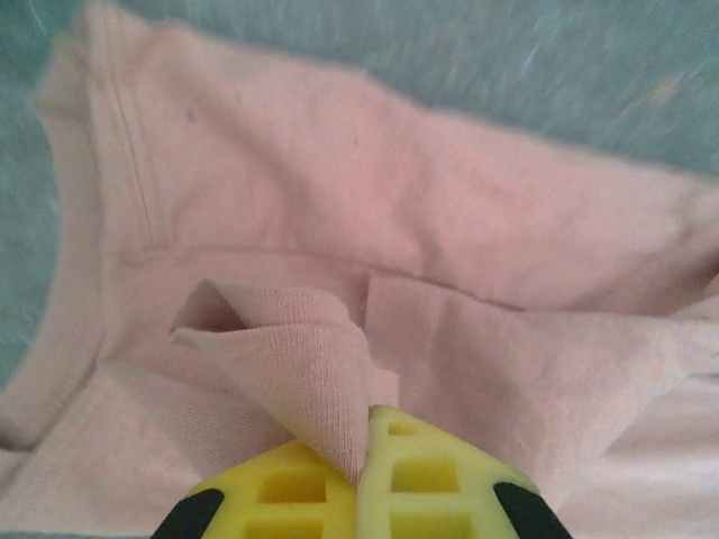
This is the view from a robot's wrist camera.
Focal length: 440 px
Not the pixel distance, the real one: how far is the spot at pixel [440, 110] from the collar at [66, 225]?

about 17.7 cm

Give me the range from the camera to the spot at pixel [152, 230].

about 19.0 cm

Estimate the camera's range to the collar at [66, 225].

about 18.5 cm

Which one is less deep in the scene, the spot at pixel [342, 29] or the spot at pixel [658, 288]?

the spot at pixel [342, 29]

quick q: the spot at pixel [106, 120] under 31 cm from the cam?

yes

Tell me how far into the scene the spot at pixel [552, 35] sits, measured from the camera.

about 22.5 cm

